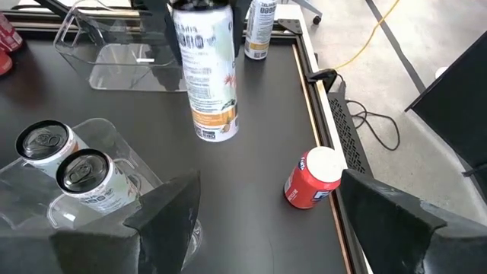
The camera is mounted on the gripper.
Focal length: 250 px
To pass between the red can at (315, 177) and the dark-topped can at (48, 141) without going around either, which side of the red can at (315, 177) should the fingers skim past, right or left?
left
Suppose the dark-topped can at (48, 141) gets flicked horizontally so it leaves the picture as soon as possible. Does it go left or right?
left
